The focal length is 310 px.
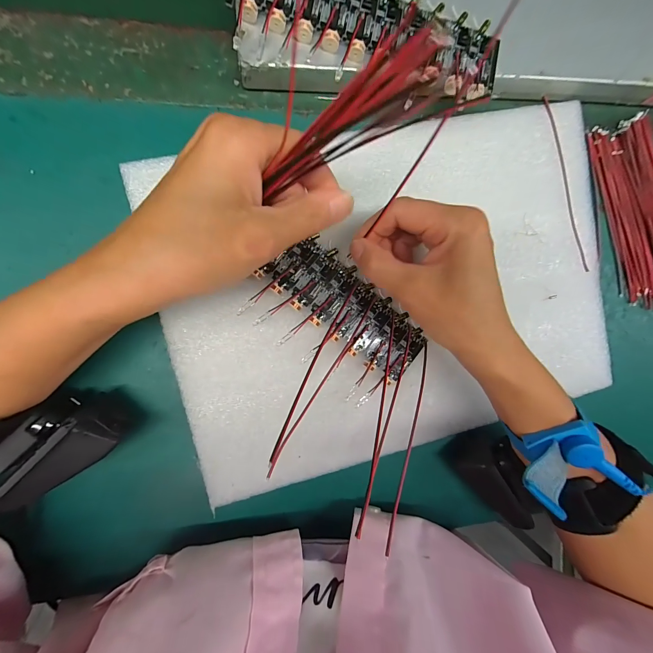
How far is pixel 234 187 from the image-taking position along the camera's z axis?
11.9cm

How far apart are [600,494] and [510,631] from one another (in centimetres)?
8.4

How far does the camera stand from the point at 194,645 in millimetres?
140

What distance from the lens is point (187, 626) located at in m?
0.14

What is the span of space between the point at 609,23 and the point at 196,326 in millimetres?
519

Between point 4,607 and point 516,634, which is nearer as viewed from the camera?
point 516,634

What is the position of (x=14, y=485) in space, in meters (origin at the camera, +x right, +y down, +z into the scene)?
(-0.159, 0.081, 0.159)

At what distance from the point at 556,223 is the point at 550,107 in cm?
8.2

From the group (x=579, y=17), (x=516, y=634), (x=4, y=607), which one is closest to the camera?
(x=516, y=634)

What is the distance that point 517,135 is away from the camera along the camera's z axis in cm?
22.1

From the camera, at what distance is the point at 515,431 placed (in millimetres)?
182

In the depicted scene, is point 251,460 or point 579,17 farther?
point 579,17

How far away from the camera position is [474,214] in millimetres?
148

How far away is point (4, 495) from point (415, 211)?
0.833 feet

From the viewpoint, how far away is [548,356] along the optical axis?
240mm

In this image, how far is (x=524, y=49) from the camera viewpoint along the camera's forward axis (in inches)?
15.34

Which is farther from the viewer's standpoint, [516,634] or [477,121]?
[477,121]

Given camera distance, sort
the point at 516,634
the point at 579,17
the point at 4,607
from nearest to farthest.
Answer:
the point at 516,634
the point at 4,607
the point at 579,17

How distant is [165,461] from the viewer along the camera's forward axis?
0.687 ft

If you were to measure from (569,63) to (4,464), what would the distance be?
613mm

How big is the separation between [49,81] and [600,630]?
425 millimetres

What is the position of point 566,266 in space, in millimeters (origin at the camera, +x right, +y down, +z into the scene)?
(180, -45, 236)

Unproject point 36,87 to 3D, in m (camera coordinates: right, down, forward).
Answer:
(-0.167, -0.137, 0.180)
